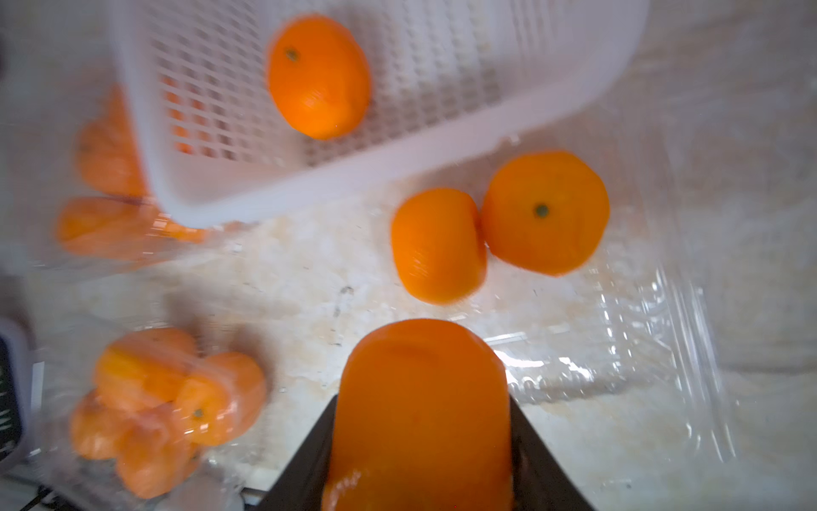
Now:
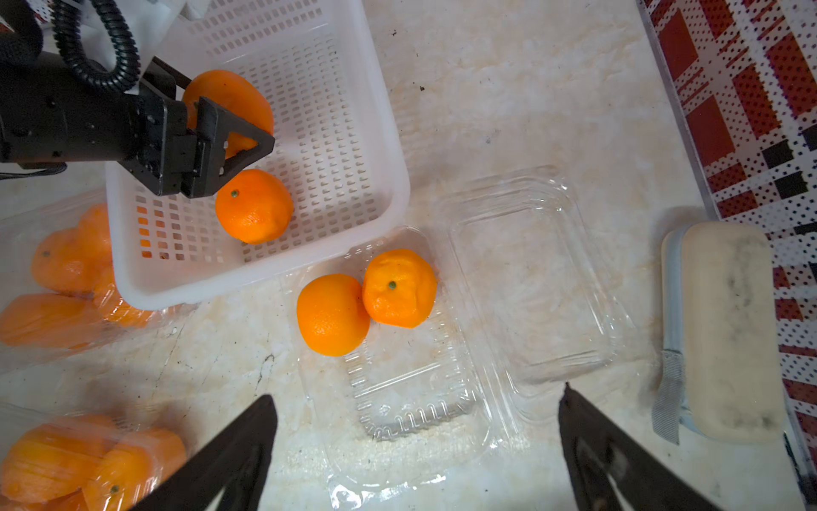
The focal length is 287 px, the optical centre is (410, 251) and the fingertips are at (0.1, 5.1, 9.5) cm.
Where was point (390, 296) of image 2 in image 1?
[537, 228]
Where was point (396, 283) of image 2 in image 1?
[549, 207]
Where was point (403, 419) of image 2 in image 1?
[520, 385]
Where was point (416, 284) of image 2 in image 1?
[580, 210]
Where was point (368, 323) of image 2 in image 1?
[486, 262]
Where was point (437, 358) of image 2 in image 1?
[577, 317]
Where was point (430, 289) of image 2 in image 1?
[600, 219]
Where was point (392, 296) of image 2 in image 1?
[539, 227]
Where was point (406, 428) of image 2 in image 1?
[522, 396]
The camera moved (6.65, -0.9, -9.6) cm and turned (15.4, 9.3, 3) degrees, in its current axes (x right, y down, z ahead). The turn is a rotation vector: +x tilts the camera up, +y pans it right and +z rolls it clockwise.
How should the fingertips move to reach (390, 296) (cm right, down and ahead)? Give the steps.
Match in image 1: (537, 228)
Lens distortion: small
Without the rotation = (537, 228) rotated by (-15.4, -9.3, -3) degrees = (486, 300)
Parallax in x = 486 - 390 = 96 px
Pixels from centre = 486 - 410 = 76 px
Depth = (focal length * move right - pixels from centre * move ahead) / parallax = (287 * 6.65 - 76 * (-9.6)) / 96 = (1908.55 - (-729.6)) / 96 = 2638.15 / 96 = 27.5 cm
Right of the camera ~ -1.9 cm
Down from the camera ~ 4.0 cm
Offset = (right, down, depth) - fingertips = (-1.9, 4.0, 27.5) - (0.1, 5.1, 9.5) = (-2.0, -1.1, 18.0) cm
Would the fingertips close on that exact spot? no
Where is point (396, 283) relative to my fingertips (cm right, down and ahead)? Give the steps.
Match in image 1: (549, 207)
Lens distortion: small
Without the rotation = (549, 207) rotated by (-15.4, -9.3, -3) degrees = (494, 279)
Parallax in x = 494 - 396 = 98 px
Pixels from centre = 494 - 410 = 84 px
Depth = (focal length * move right - pixels from centre * move ahead) / parallax = (287 * 6.65 - 84 * (-9.6)) / 98 = (1908.55 - (-806.4)) / 98 = 2714.95 / 98 = 27.7 cm
Right of the camera ~ -1.3 cm
Down from the camera ~ 2.9 cm
Offset = (right, down, depth) - fingertips = (-1.3, 2.9, 27.7) - (0.1, 5.1, 9.5) = (-1.4, -2.2, 18.2) cm
Would the fingertips close on that exact spot? no
